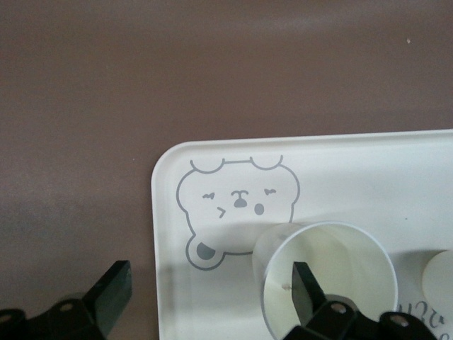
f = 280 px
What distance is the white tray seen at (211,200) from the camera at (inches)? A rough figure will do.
Around 9 in.
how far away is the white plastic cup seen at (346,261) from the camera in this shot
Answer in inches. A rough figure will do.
Looks like 8 in.
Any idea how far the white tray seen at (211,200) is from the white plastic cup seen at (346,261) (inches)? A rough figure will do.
Approximately 5 in.
